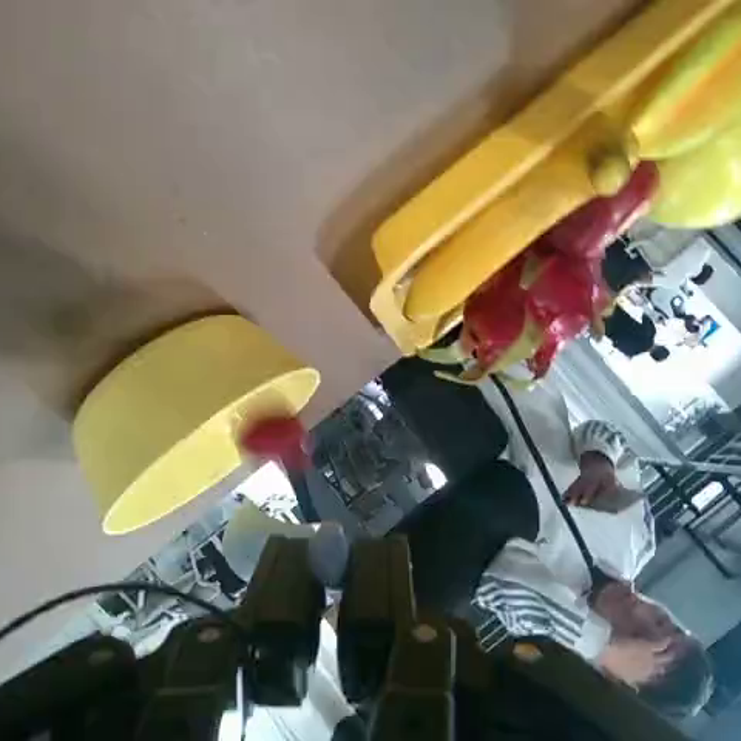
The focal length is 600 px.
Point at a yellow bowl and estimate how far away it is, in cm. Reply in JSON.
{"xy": [156, 425], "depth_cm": 22.7}
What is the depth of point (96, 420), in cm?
23.9
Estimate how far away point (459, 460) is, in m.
1.229
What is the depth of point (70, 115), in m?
0.135
